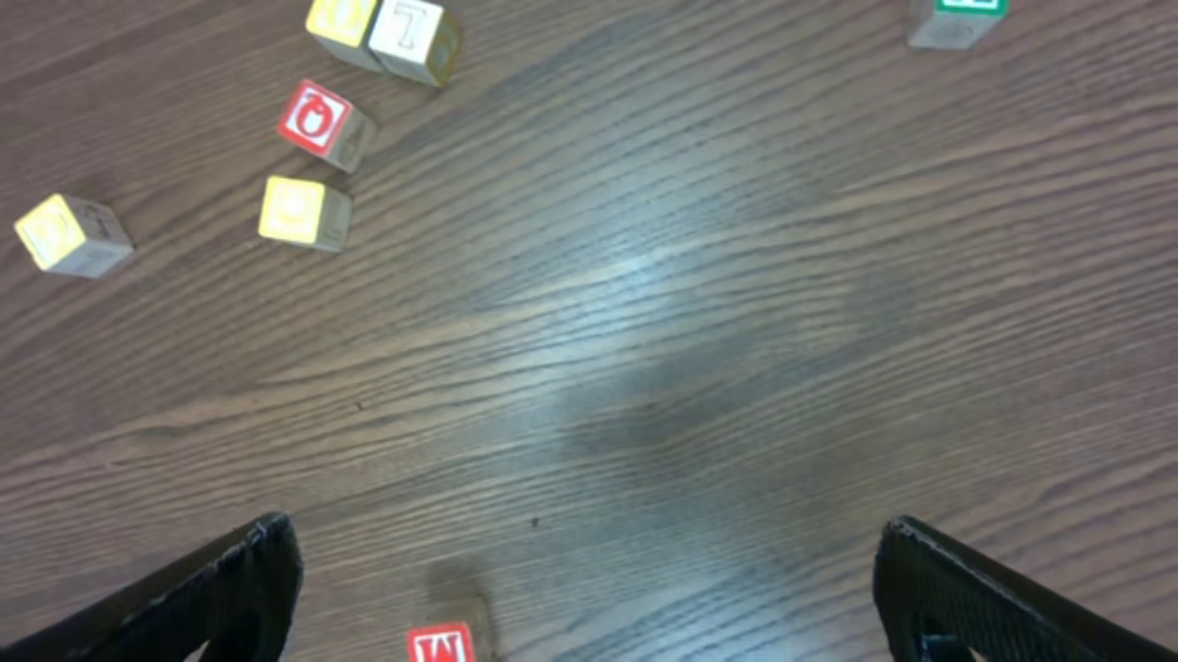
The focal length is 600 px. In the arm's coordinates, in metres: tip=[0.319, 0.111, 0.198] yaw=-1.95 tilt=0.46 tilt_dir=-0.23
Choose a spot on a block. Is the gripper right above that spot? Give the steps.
Block: pixel (70, 232)
Spot straight below the gripper: (615, 407)
Error right in the picture: about -0.275 m
Error up in the picture: about 0.086 m
Picture right, in the arm's axes = (cos(yaw), sin(yaw)) = (cos(-1.95), sin(-1.95)) = (-0.370, -0.929)
Picture up, in the arm's axes = (-sin(yaw), cos(yaw)) = (0.929, -0.370)
Move = error right * picture right + error up * picture up = -0.275 * (-0.370, -0.929) + 0.086 * (0.929, -0.370) = (0.182, 0.224) m
New position = tip + move = (0.319, 0.111) + (0.182, 0.224) = (0.501, 0.335) m
Distance to move = sqrt(0.182^2 + 0.224^2) = 0.289 m
Lined up (within 0.02 m)? 0.289 >= 0.02, so no
